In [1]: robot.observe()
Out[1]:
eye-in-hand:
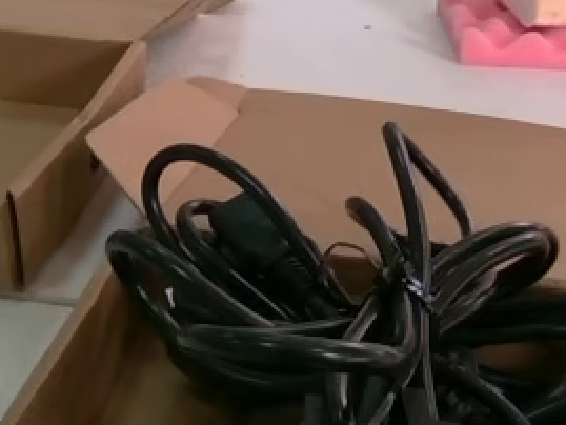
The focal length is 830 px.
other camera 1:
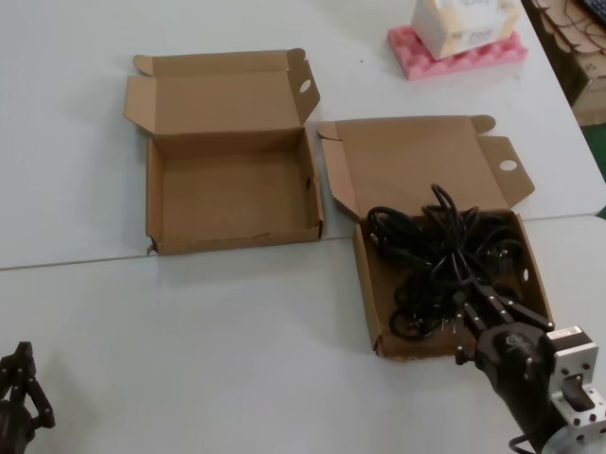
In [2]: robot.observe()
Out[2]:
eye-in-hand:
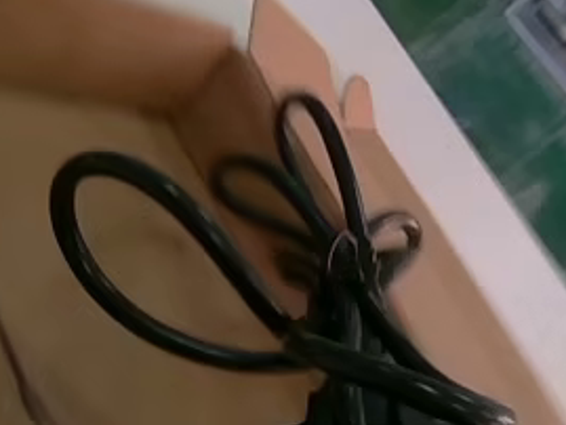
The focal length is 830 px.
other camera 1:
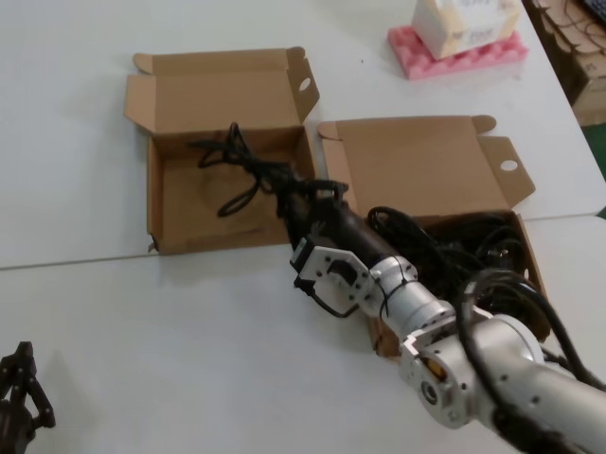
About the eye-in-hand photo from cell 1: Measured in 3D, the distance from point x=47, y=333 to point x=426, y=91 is 30.3 centimeters.
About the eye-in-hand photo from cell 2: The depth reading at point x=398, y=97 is 66.8 centimeters.
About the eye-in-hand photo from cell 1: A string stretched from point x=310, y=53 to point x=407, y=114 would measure 11.9 centimeters.
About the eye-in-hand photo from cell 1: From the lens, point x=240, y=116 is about 50.1 centimeters away.
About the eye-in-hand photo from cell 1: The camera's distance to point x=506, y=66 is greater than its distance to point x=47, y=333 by 21.6 centimeters.
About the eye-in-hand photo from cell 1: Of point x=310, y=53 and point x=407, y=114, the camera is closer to point x=407, y=114.
